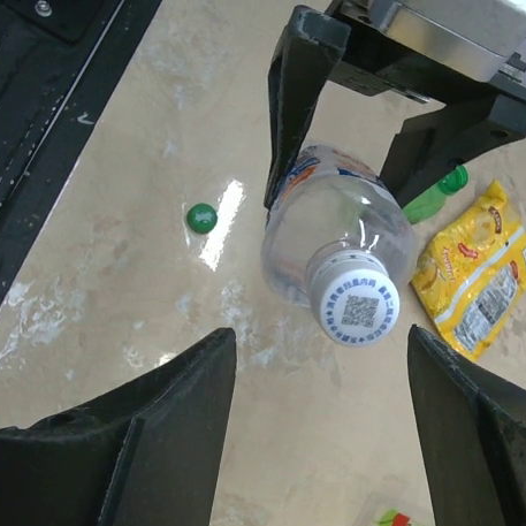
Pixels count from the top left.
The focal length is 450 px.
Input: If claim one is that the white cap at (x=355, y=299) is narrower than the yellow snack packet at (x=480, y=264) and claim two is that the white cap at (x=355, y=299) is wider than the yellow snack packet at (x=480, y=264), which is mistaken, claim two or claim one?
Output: claim two
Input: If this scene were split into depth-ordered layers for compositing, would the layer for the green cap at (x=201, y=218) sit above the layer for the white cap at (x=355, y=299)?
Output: no
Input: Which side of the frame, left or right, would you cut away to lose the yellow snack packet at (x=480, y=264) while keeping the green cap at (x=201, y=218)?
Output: right
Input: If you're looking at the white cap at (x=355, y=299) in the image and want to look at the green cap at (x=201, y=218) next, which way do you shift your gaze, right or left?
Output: left
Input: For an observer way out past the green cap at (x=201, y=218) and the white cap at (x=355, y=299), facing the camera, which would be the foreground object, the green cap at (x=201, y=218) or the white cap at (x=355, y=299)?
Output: the green cap
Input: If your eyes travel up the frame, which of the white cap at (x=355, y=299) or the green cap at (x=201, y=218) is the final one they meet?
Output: the green cap
